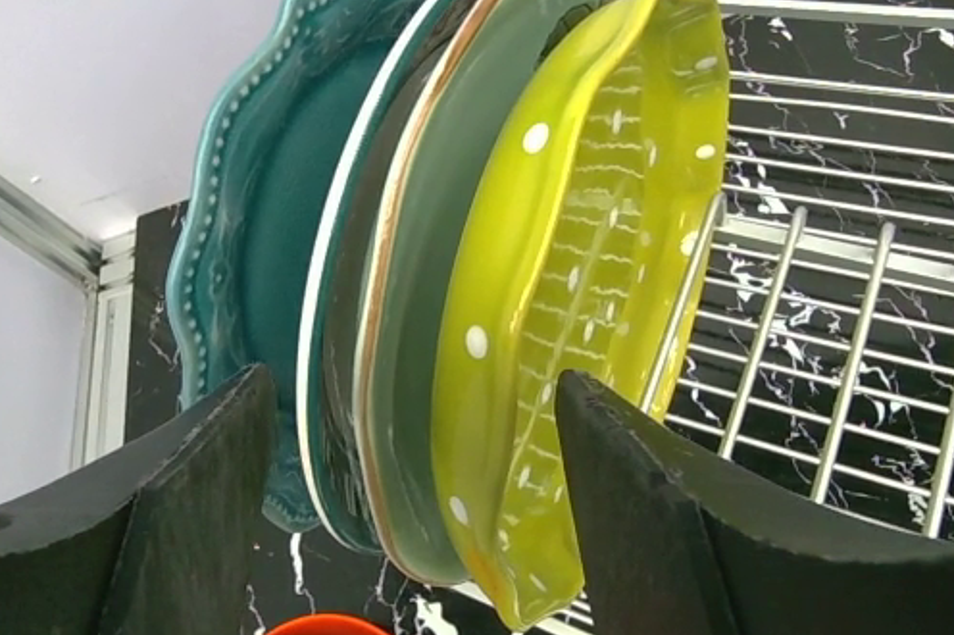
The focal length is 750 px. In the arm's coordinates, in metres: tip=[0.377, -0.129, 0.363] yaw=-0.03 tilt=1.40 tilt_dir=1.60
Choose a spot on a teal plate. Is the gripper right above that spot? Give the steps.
Teal plate: pixel (401, 526)
Where the gripper would land: (451, 427)
Gap right in the image ≈ -0.023 m
Gap up in the image ≈ -0.014 m
Image right, in the arm's axes = (cos(yaw), sin(yaw)) = (cos(-0.03), sin(-0.03)) = (1.000, -0.030)
Image up, in the arm's axes = (-sin(yaw), cos(yaw)) = (0.030, 1.000)
Move = gap right * image right + gap up * image up = -0.023 * (1.000, -0.030) + (-0.014) * (0.030, 1.000) = (-0.023, -0.013) m
Goal = tip + move = (0.377, -0.129) + (-0.023, -0.013) = (0.354, -0.142) m
Distance to move = sqrt((-0.023)^2 + (-0.013)^2) = 0.026 m
Lined up (within 0.02 m)? 0.026 >= 0.02, so no
